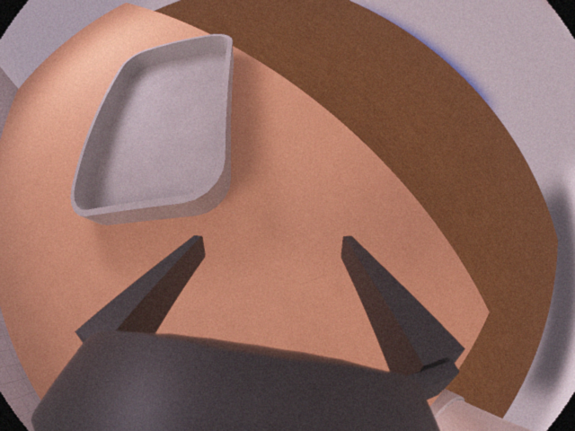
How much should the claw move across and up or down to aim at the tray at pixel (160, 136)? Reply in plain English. 15.6 centimeters to the left and 9.3 centimeters up in the end effector's frame.
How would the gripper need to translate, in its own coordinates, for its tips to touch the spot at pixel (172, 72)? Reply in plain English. 18.7 centimeters to the left, 21.8 centimeters up and 20.0 centimeters forward, gripper frame.
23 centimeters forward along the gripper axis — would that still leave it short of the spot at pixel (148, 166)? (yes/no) No
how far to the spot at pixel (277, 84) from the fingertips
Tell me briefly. About 25.6 centimeters from the spot at pixel (277, 84).
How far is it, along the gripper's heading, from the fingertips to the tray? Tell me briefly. Approximately 12.3 centimeters.
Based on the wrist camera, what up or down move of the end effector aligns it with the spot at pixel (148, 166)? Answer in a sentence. The spot at pixel (148, 166) is 5.5 centimeters up.
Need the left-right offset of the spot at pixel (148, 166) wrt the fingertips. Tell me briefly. For the spot at pixel (148, 166): 15.9 centimeters to the left.
